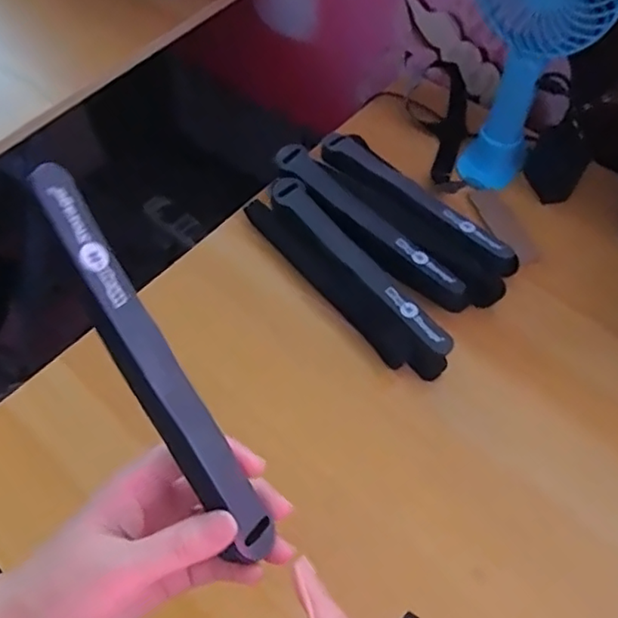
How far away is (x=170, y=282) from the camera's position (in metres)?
0.524

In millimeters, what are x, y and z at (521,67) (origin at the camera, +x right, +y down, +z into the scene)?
(181, -207, 535)

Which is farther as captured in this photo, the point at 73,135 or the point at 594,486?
the point at 73,135

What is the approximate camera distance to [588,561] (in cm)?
42.2

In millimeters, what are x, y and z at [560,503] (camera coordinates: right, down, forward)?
(181, 141, 442)

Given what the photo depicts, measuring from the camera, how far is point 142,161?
3.450 feet

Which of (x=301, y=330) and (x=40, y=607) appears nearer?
(x=40, y=607)

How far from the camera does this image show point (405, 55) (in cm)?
72.1

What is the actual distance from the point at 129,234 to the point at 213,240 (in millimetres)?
716

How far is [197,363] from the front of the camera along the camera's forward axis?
504 mm

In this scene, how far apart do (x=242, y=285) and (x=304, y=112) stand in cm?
52.6

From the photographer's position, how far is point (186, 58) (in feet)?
2.905

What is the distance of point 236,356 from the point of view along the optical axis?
51.0cm

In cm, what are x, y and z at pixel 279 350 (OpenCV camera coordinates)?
(-2.5, 3.5, 51.3)

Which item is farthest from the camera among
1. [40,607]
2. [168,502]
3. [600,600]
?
[600,600]

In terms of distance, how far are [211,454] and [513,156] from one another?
44.8 centimetres

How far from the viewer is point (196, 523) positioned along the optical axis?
0.889ft

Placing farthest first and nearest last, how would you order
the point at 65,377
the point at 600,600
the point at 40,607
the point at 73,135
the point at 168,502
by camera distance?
the point at 73,135
the point at 65,377
the point at 600,600
the point at 168,502
the point at 40,607

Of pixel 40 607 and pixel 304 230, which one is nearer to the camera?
pixel 40 607

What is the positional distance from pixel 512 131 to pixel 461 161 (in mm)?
53

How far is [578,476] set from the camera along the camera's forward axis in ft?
1.473

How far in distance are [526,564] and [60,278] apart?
0.802 metres

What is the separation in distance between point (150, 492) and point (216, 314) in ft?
0.800
